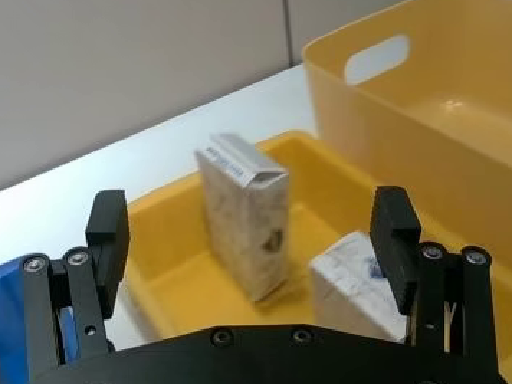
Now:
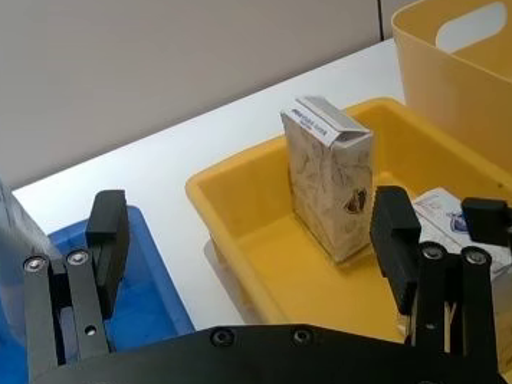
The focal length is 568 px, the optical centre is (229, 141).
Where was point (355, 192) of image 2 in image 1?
[272, 231]
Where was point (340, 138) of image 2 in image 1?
[256, 179]
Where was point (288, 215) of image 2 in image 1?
[203, 253]
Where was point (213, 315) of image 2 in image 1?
hidden
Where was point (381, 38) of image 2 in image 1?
[290, 63]
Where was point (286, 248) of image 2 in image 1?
[203, 287]
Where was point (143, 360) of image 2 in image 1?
on the gripper
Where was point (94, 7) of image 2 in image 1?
out of view
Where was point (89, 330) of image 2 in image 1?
on the gripper
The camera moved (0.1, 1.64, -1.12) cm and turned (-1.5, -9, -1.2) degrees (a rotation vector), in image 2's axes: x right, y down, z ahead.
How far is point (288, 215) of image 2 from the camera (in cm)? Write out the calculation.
In image 1: (203, 253)
Lens distortion: small
With the camera's turn undone = (203, 253) rotated by (1.5, 9, 1.2) degrees = (290, 238)
Parallax in y = 238 - 215 = 23 px
Pixels from centre = 238 - 141 = 97 px
Depth = (focal length * move down - pixels from centre * move ahead) / parallax = (568 * 1.64 - 97 * (-1.12)) / 23 = (931.52 - (-108.64)) / 23 = 1040.16 / 23 = 45.2 cm
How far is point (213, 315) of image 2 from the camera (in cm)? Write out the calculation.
In image 1: hidden, so can't triangulate
Estimated depth ≈ 39.1 cm
